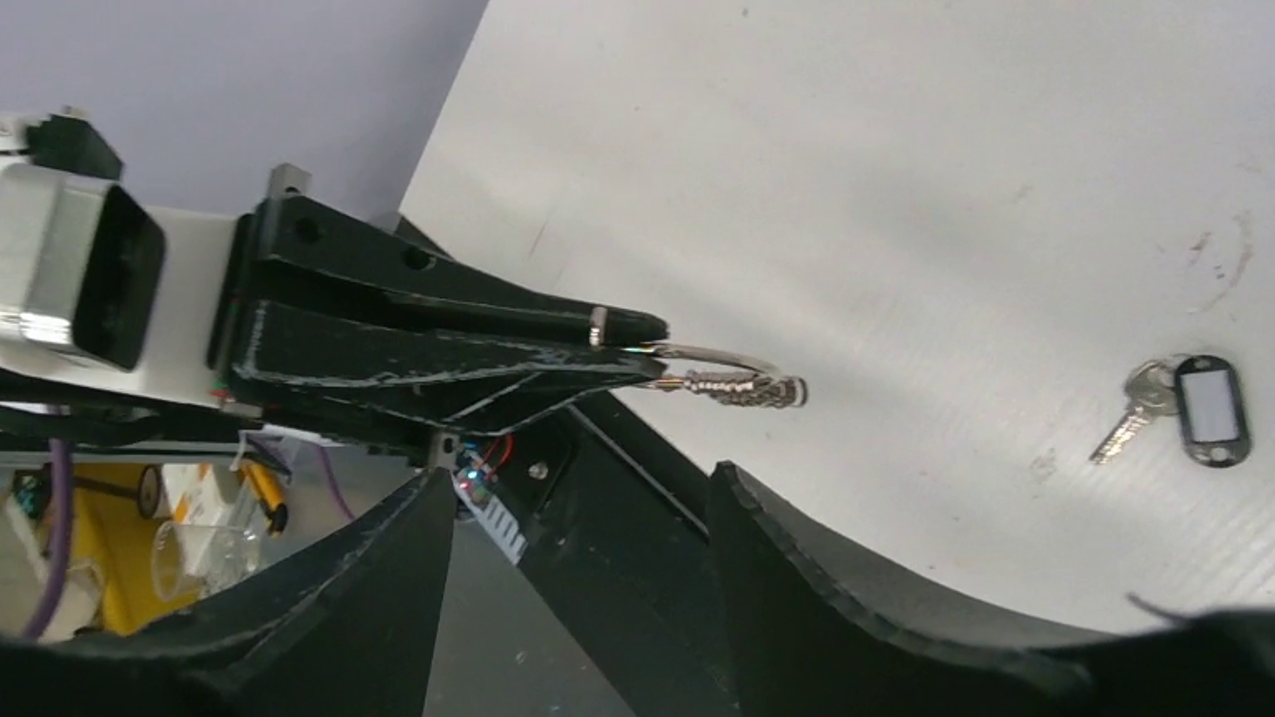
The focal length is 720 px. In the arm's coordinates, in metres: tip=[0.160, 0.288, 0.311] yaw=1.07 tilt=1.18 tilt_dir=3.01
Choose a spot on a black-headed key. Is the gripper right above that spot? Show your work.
Black-headed key: at (1214, 410)
Spot straight below the gripper: (959, 491)
Offset right in the picture ≈ 0.104 m
Offset up in the picture ≈ 0.033 m
Picture right, in the arm's axes = (cos(yaw), sin(yaw)) = (cos(1.07), sin(1.07)) = (0.480, 0.877)
Picture up, in the arm's axes = (-sin(yaw), cos(yaw)) = (-0.877, 0.480)
Move = offset right × picture right + offset up × picture up = 0.104 × (0.480, 0.877) + 0.033 × (-0.877, 0.480) = (0.021, 0.107) m
Target = tip + move = (0.160, 0.288) + (0.021, 0.107) = (0.181, 0.395) m
Distance to move = √(0.021² + 0.107²) = 0.109 m
Lined up (within 0.02 m)? 0.109 ≥ 0.02, so no
